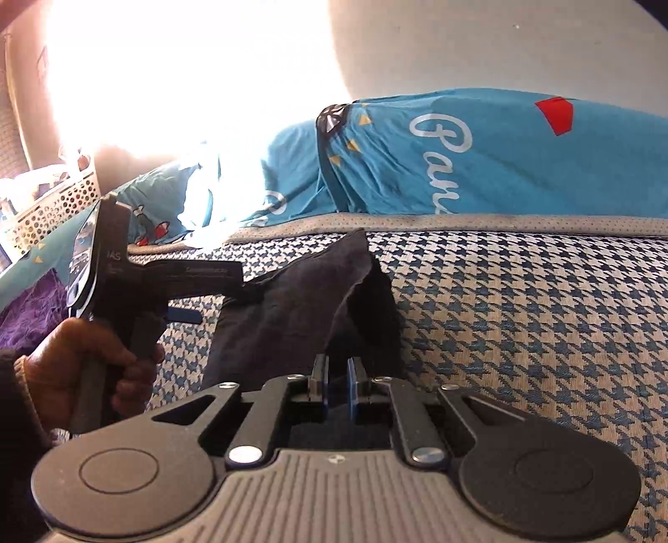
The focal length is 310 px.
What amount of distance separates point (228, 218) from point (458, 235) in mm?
405

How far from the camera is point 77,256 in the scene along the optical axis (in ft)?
0.64

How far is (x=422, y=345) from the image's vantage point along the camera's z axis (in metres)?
0.25

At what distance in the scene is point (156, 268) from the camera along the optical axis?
0.22 metres

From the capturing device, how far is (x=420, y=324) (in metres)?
0.27

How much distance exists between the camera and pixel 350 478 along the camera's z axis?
5.0 centimetres

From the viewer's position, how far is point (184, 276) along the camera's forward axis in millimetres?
230

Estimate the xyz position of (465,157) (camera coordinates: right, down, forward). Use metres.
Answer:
(0.170, -0.174, 0.359)

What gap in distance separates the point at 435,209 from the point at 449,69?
23.3 centimetres

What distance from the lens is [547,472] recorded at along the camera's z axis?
0.04 meters

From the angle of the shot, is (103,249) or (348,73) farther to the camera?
(348,73)

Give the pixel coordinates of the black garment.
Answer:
(292, 301)

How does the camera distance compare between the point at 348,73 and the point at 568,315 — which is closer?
the point at 568,315

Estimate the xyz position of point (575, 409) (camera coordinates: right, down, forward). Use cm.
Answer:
(16.8, 8.4, 15.9)

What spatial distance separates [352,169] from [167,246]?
430 mm

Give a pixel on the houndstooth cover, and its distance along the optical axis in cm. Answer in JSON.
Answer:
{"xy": [521, 313], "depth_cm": 23.8}

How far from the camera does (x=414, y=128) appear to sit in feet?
1.22

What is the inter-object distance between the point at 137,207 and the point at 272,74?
45.9 cm

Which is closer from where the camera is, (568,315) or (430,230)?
(568,315)
